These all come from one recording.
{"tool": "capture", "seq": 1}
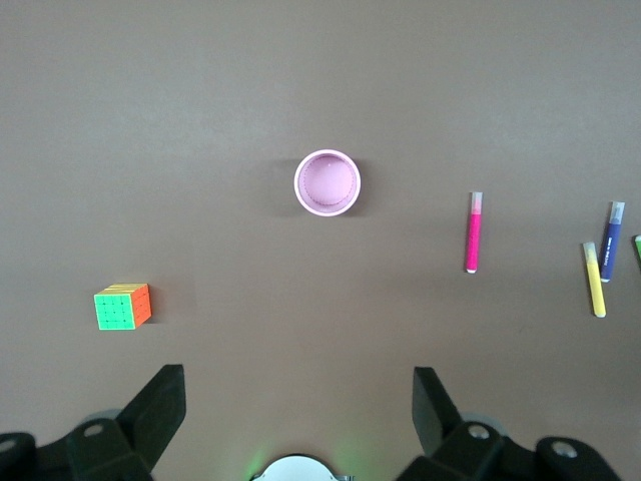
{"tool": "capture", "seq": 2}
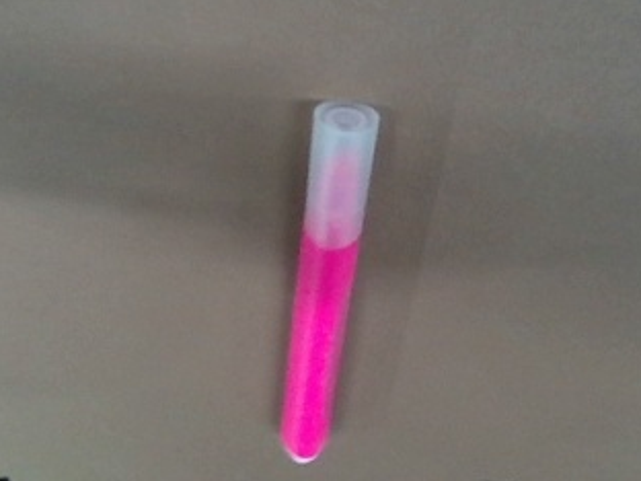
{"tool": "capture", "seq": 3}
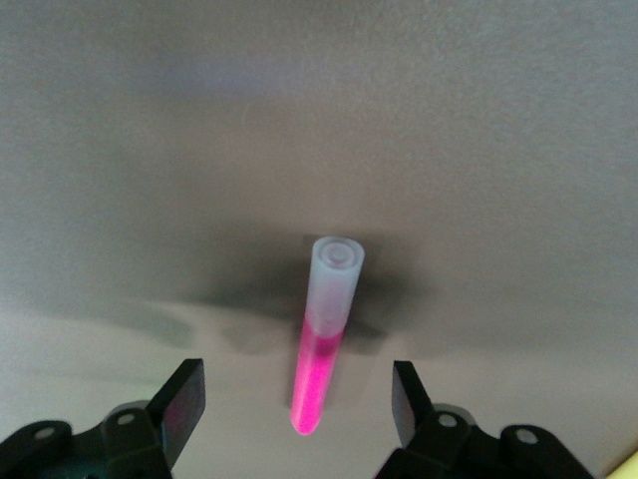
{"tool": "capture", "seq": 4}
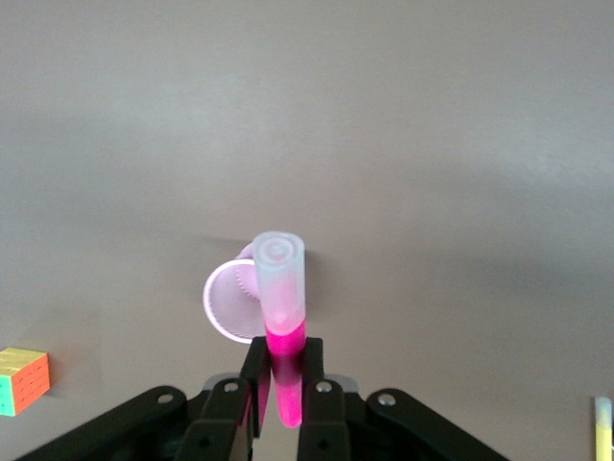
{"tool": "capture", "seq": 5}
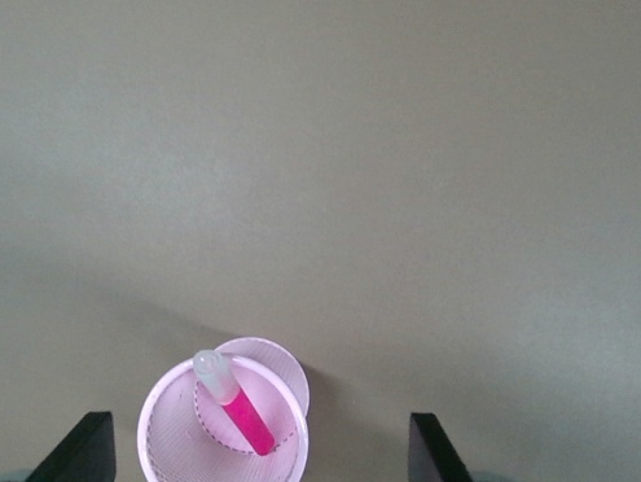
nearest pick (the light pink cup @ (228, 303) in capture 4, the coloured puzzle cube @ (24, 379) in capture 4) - the light pink cup
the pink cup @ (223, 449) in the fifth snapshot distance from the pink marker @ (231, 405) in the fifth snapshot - 88 millimetres
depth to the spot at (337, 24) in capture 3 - 76 millimetres
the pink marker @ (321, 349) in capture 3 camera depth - 142 millimetres
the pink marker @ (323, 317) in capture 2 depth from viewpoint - 221 millimetres
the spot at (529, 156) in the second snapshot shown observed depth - 196 millimetres
